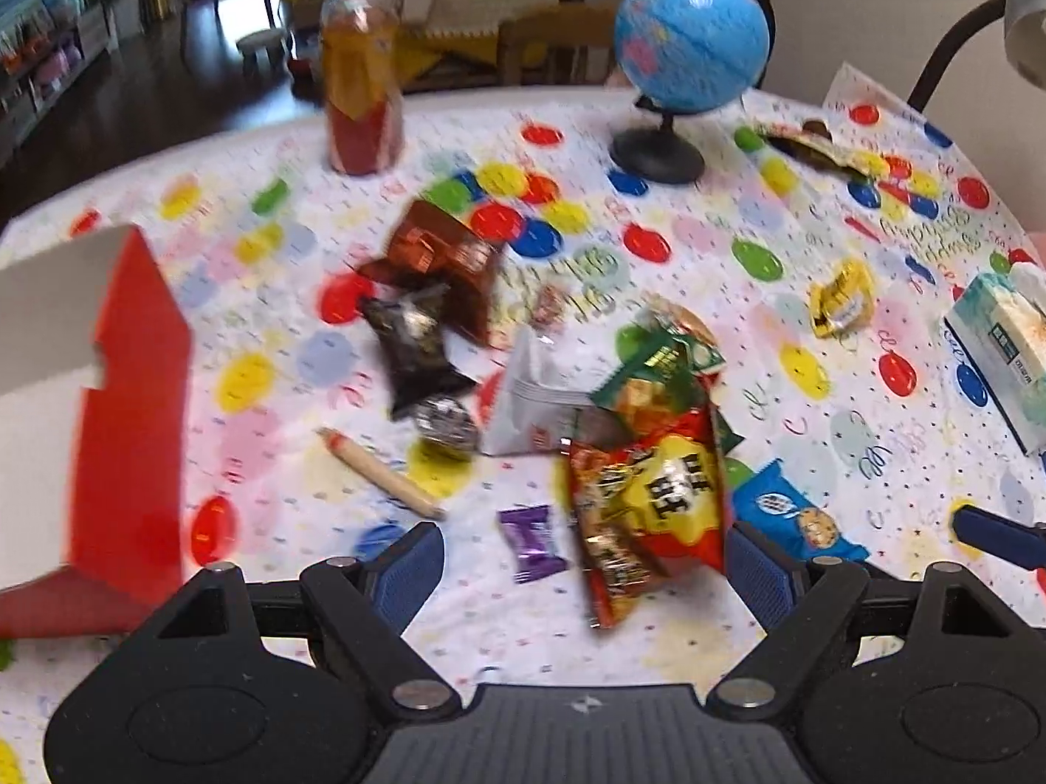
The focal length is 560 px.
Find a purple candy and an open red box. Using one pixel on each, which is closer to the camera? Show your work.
Purple candy: at (528, 542), depth ~ 27.8 cm
Open red box: at (141, 424), depth ~ 22.2 cm
Depths: 22.2 < 27.8
Closer to the camera: open red box
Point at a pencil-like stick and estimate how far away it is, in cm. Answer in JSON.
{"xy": [381, 472], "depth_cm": 28.4}
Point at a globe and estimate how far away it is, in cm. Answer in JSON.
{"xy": [691, 40], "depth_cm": 35.9}
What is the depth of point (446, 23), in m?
1.532
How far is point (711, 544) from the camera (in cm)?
23.7
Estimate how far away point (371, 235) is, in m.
0.394
